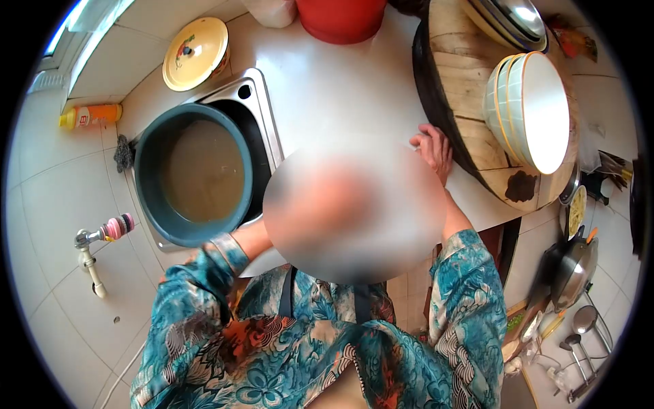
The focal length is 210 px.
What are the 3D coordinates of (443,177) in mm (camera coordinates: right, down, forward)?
(211, -55, 335)

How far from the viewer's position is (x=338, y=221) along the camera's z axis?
1.249ft

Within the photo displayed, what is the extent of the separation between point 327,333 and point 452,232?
0.243m

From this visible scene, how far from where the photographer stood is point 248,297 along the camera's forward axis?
0.390 meters

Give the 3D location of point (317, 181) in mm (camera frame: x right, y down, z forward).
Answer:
(-16, -46, 365)

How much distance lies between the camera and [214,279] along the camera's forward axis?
0.256m

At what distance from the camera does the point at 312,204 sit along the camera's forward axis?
1.202ft

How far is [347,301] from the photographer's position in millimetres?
355

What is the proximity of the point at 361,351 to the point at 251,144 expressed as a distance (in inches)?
16.16

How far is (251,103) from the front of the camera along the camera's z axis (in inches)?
13.48

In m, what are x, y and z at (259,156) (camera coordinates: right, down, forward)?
(-0.142, -0.107, 0.410)

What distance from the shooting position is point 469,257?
25.0 centimetres

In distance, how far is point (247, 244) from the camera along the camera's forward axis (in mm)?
304

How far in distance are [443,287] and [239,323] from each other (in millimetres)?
281

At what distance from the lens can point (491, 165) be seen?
0.802ft

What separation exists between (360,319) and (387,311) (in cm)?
12.7
